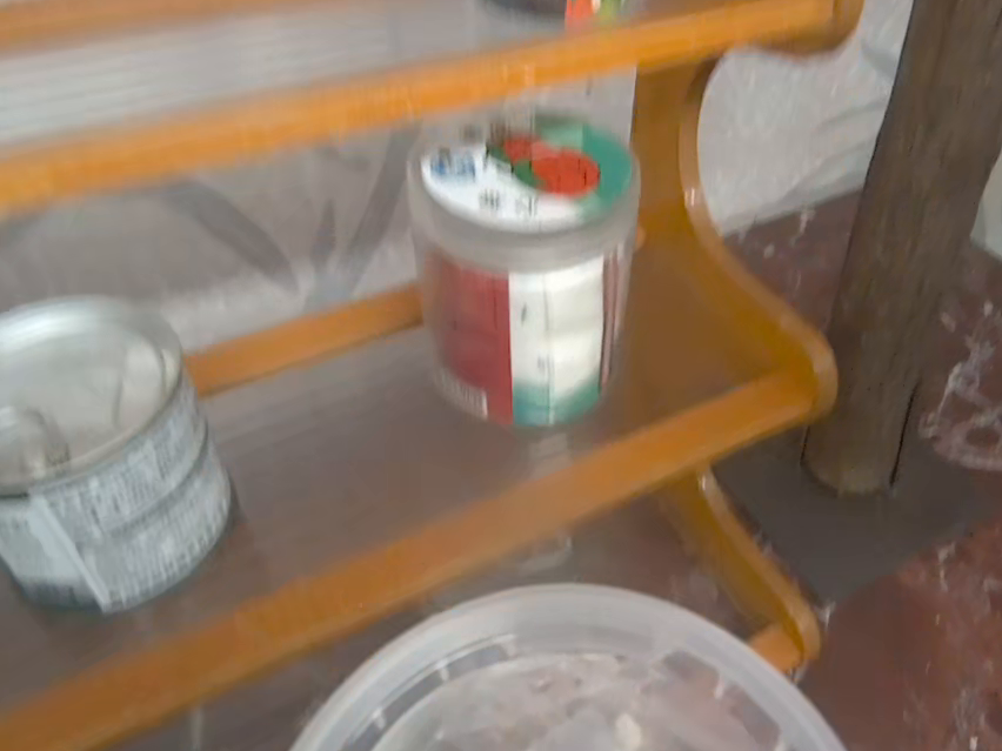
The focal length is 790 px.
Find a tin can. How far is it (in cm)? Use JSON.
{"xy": [522, 187], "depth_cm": 27.4}
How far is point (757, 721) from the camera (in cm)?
9.0
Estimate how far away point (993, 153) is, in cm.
36.3
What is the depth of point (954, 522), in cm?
48.9
